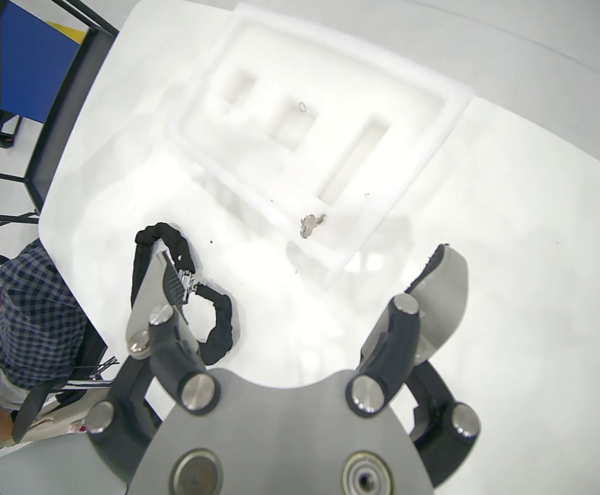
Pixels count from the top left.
Query: Is it point column 270, row 315 or point column 60, row 384 that's farther from the camera?
Result: Point column 60, row 384
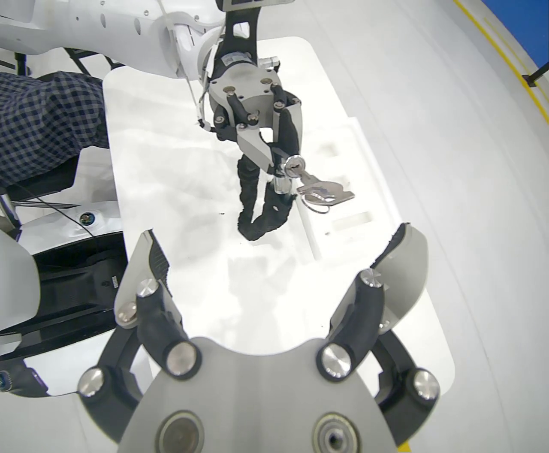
Query: Is it point column 55, row 371 or point column 105, row 7 that's farther from the camera?
Result: Point column 55, row 371
